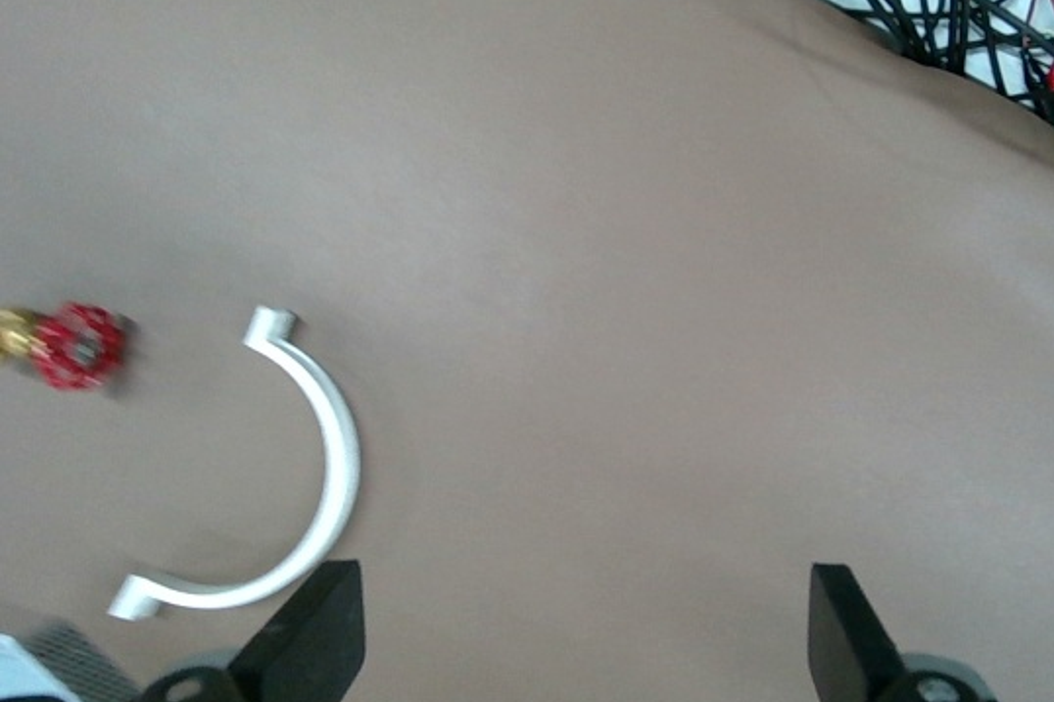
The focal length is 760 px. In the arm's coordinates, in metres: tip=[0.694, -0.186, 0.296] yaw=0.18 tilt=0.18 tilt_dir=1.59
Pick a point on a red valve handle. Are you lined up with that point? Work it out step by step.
Red valve handle: pixel (73, 346)
Going straight down, the gripper lands at: (604, 463)
Gap right in the picture ≈ -0.303 m
Gap up in the picture ≈ 0.073 m
Picture right, in the arm's axes = (cos(yaw), sin(yaw)) = (cos(0.18), sin(0.18)) = (0.984, 0.179)
Picture up, in the arm's axes = (-sin(yaw), cos(yaw)) = (-0.179, 0.984)
Move = gap right * picture right + gap up * picture up = -0.303 * (0.984, 0.179) + 0.073 * (-0.179, 0.984) = (-0.311, 0.018) m
Target = tip + move = (0.694, -0.186) + (-0.311, 0.018) = (0.383, -0.168) m
Distance to move = sqrt((-0.311)^2 + 0.018^2) = 0.312 m
Lined up (within 0.02 m)? 0.312 >= 0.02, so no
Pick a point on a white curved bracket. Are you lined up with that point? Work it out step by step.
White curved bracket: pixel (341, 469)
Going straight down, the gripper lands at: (604, 463)
Gap right in the picture ≈ -0.153 m
Gap up in the picture ≈ 0.000 m
Picture right, in the arm's axes = (cos(yaw), sin(yaw)) = (cos(0.18), sin(0.18)) = (0.984, 0.179)
Picture up, in the arm's axes = (-sin(yaw), cos(yaw)) = (-0.179, 0.984)
Move = gap right * picture right + gap up * picture up = -0.153 * (0.984, 0.179) + 0.000 * (-0.179, 0.984) = (-0.151, -0.027) m
Target = tip + move = (0.694, -0.186) + (-0.151, -0.027) = (0.543, -0.213) m
Distance to move = sqrt((-0.151)^2 + (-0.027)^2) = 0.153 m
Lined up (within 0.02 m)? 0.153 >= 0.02, so no
